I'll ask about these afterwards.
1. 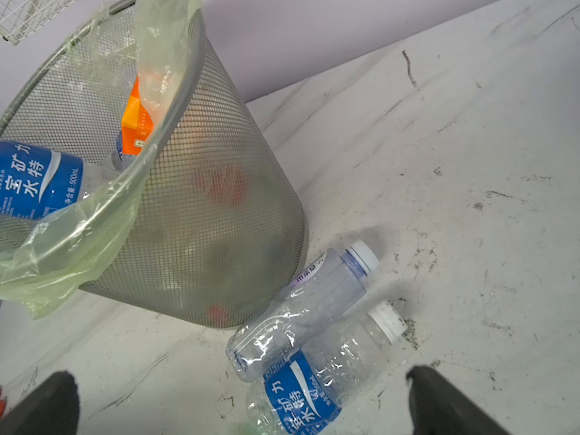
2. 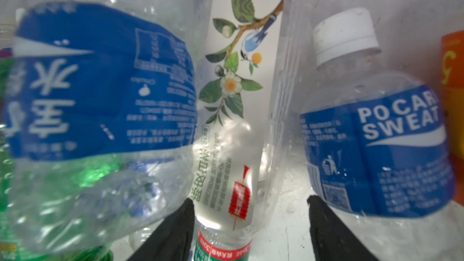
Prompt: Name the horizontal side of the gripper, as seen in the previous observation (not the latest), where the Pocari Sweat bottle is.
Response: left

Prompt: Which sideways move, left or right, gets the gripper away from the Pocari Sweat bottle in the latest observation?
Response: left

